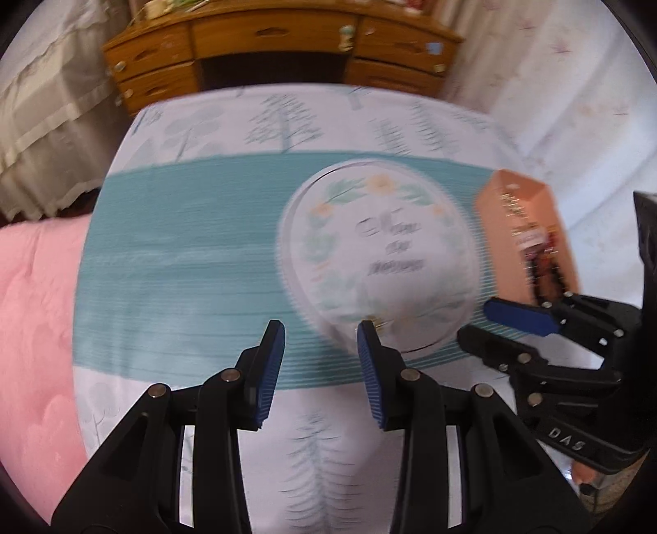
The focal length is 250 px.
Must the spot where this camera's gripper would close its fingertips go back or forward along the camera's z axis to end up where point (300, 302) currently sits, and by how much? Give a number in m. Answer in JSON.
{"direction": "forward", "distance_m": 0.069}

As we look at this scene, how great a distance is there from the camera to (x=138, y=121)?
0.885 ft

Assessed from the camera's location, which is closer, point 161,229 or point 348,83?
point 161,229

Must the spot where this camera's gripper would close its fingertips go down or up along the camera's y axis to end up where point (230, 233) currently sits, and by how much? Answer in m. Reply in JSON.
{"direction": "up", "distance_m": 0.057}

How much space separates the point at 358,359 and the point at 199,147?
0.282 meters

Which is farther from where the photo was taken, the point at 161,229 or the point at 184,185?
the point at 184,185

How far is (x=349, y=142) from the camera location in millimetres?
275

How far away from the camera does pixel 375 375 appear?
0.082m

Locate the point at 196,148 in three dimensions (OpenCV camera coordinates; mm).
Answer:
(-149, -130, 252)

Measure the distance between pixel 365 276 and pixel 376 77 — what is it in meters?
0.794

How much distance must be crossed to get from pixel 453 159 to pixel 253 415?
349mm

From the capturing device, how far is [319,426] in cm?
16.3

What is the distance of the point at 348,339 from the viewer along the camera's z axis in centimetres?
19.2

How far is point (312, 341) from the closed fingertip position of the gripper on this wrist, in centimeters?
6.6

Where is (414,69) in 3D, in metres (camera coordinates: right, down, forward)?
(0.308, -0.639, 0.632)

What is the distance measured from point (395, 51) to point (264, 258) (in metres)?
0.802

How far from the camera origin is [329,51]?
1.924ft

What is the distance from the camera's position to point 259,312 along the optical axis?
19.3cm

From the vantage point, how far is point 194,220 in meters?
0.217

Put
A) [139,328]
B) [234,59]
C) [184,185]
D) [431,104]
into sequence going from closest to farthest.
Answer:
[139,328] < [184,185] < [431,104] < [234,59]

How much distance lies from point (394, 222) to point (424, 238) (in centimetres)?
3.4

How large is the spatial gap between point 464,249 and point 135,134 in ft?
1.493

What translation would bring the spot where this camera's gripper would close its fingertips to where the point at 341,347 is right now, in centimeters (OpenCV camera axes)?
(1.5, 3.5, 5.9)

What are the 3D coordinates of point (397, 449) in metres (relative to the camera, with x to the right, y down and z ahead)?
(0.062, 0.158, 0.158)

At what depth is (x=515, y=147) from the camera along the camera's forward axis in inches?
13.40

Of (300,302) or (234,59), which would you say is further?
(234,59)

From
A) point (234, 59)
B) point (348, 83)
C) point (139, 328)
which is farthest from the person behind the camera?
point (348, 83)
